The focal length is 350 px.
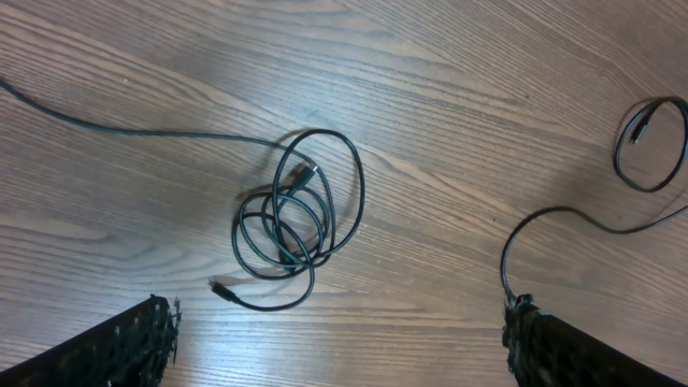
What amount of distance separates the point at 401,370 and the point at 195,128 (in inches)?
15.07

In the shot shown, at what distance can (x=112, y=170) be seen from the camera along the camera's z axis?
31.5cm

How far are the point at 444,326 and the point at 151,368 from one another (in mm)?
434

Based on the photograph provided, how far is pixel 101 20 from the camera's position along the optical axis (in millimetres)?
292

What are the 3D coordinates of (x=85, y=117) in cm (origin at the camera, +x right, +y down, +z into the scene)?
(-22.7, -6.7, 30.2)

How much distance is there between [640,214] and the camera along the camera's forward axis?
527 millimetres

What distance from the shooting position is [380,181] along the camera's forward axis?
39.3 centimetres

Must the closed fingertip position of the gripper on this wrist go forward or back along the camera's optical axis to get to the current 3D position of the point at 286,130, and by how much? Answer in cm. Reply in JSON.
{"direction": "forward", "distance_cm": 25.8}

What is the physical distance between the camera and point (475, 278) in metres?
0.46

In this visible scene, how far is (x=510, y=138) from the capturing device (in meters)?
0.43

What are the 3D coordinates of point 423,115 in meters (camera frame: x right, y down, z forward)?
(0.087, -0.088, 0.394)

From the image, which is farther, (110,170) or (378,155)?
(378,155)

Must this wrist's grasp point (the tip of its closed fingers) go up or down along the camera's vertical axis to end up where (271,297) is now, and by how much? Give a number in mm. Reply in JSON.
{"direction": "down", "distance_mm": 79}

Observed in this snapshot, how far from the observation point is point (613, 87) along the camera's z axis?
465 mm

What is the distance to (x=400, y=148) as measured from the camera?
39.3 centimetres

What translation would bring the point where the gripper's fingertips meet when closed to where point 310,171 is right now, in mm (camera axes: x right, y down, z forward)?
(-34, -56, 248)

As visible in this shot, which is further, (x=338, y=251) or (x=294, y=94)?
(x=338, y=251)

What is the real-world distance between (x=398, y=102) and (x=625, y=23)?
338 mm

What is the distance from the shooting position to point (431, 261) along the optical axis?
1.424ft

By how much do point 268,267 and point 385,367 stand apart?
0.21 m

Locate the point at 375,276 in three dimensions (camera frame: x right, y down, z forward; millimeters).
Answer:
(36, 98, 415)

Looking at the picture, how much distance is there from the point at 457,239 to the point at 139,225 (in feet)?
1.16

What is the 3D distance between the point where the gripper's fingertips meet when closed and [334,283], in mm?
314

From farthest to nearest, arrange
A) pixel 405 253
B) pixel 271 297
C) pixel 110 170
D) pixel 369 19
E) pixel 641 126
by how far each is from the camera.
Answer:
pixel 641 126
pixel 405 253
pixel 271 297
pixel 369 19
pixel 110 170

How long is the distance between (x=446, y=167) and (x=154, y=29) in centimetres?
32.9

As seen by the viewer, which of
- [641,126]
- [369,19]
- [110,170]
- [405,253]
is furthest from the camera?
[641,126]

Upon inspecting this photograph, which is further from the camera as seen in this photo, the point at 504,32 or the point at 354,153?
the point at 504,32
